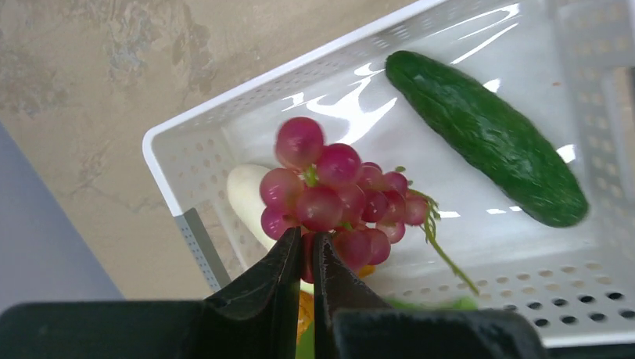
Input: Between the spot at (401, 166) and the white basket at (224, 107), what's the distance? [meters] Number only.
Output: 0.143
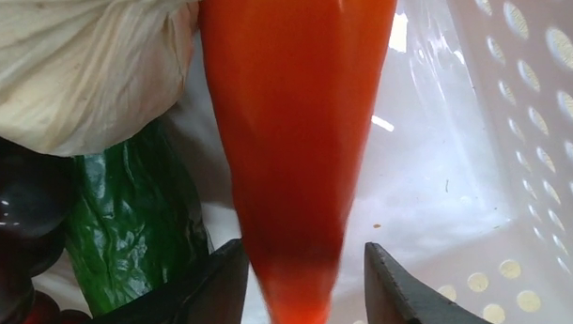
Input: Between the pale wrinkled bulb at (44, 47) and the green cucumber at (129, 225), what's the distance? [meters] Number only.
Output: 0.062
